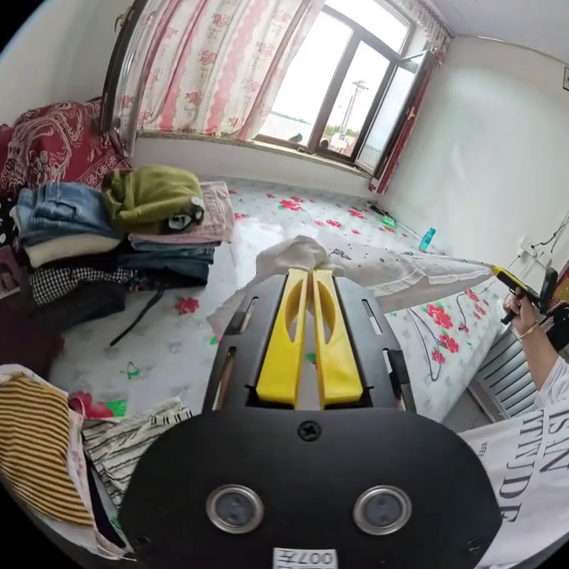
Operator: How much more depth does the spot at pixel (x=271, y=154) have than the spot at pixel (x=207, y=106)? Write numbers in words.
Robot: thirty-seven centimetres
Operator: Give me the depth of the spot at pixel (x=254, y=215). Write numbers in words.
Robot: one hundred twenty-six centimetres
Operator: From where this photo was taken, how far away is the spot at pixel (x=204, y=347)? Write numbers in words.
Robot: fifty-seven centimetres
